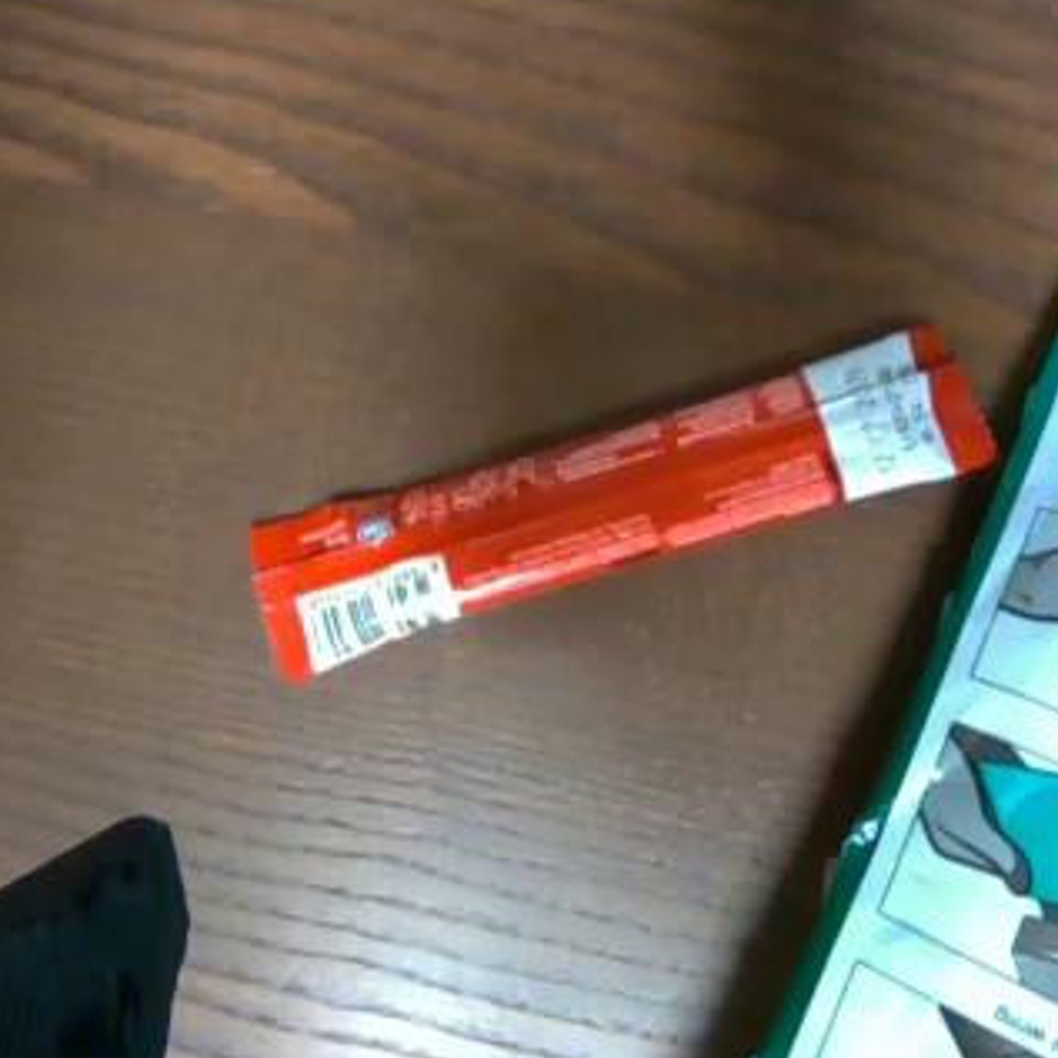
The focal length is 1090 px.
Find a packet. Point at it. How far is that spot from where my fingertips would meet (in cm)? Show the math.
Where the fingertips would meet: pixel (620, 881), depth ≈ 9.5 cm
Packet: pixel (428, 552), depth ≈ 22.4 cm
Forward = object depth − fingertip depth = 22.4 − 9.5 = 12.9 cm
Right of the fingertips ≈ -4.1 cm
Down from the fingertips ≈ -2.2 cm
Distance = √(forward² + right² + down²) = √(12.9² + (-4.1)² + (-2.2)²) = 13.7 cm
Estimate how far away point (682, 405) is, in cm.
23.9
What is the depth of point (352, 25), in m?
0.24
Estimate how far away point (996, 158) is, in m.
0.25
